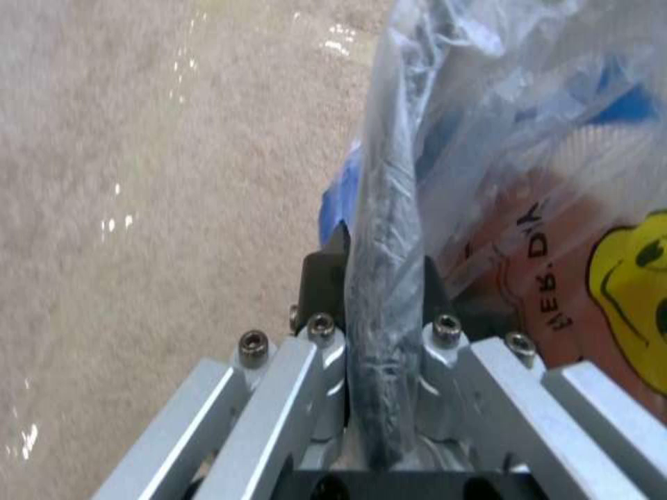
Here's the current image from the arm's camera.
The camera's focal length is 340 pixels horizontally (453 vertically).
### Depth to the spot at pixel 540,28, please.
0.121 metres

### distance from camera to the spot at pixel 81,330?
0.298 metres

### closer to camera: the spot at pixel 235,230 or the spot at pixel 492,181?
the spot at pixel 492,181

